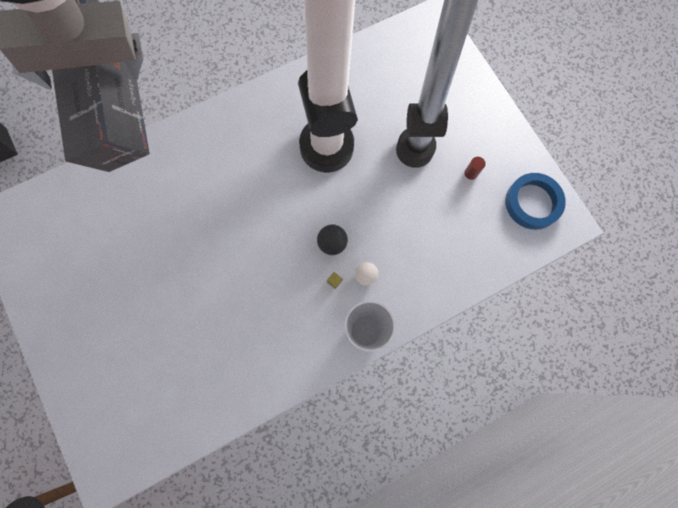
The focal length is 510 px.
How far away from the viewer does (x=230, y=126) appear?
1.02m

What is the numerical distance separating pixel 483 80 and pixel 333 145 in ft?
1.22

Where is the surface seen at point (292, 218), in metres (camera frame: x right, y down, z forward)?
(-0.088, -0.067, 0.976)

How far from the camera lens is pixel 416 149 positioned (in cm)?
96.4

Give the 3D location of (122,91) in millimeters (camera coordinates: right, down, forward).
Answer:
(-276, -208, 656)

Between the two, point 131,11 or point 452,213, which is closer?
point 452,213

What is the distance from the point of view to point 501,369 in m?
1.70

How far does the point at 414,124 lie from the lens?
2.868 feet

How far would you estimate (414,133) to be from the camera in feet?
2.91

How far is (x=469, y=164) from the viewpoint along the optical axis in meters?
0.98

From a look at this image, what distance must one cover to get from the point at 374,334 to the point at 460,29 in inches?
20.25

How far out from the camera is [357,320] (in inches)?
36.55

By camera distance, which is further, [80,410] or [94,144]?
[80,410]

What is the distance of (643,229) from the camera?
6.042 ft

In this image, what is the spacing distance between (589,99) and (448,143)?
1252mm

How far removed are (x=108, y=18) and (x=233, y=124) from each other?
0.47 metres

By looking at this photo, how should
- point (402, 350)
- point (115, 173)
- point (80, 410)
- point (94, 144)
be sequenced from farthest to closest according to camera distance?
point (402, 350) → point (115, 173) → point (80, 410) → point (94, 144)

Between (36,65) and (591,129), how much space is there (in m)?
1.90

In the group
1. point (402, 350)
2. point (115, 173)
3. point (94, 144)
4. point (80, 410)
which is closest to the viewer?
point (94, 144)

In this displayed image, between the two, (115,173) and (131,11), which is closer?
(115,173)

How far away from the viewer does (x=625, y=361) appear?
1724 millimetres

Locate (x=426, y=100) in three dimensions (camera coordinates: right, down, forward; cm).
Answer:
(14.1, -24.8, 82.8)

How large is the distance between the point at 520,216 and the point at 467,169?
134 millimetres
